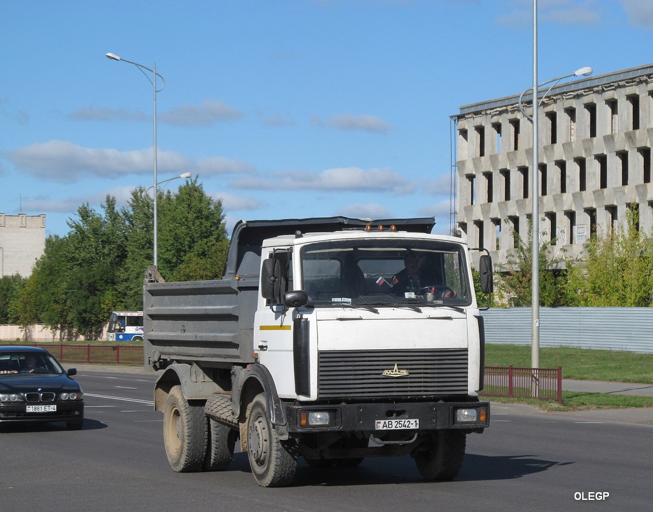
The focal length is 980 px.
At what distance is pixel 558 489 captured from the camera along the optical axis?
10172 mm

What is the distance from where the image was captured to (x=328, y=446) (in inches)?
393

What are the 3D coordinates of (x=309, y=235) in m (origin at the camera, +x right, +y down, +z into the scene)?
(-0.18, -0.21, 10.23)

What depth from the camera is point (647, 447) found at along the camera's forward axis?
14.7m

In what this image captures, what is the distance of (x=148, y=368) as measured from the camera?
13.5 m

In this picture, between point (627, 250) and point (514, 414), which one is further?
point (627, 250)

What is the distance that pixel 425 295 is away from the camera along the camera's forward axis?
10.1 metres

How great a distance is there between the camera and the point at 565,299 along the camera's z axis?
56344mm

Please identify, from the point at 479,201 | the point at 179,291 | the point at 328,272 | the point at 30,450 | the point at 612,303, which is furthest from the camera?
the point at 479,201

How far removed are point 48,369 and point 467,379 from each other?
35.1 feet

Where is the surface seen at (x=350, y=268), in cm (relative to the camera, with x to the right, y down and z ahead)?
(24, 13, 1001)

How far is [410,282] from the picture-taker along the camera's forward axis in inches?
400

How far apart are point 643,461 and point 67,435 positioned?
30.9 ft

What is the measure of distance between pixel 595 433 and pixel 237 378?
8883mm

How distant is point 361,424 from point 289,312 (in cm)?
132

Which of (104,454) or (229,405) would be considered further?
(104,454)

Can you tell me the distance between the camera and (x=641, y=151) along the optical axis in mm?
59250

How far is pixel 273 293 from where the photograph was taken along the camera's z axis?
982 cm

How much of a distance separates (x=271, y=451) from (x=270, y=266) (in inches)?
73.8

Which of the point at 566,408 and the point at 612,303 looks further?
the point at 612,303

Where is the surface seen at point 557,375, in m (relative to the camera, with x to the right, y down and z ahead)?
(5.36, 2.78, 22.75)

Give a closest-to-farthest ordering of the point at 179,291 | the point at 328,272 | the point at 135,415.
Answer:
1. the point at 328,272
2. the point at 179,291
3. the point at 135,415

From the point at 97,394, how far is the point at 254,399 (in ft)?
61.0
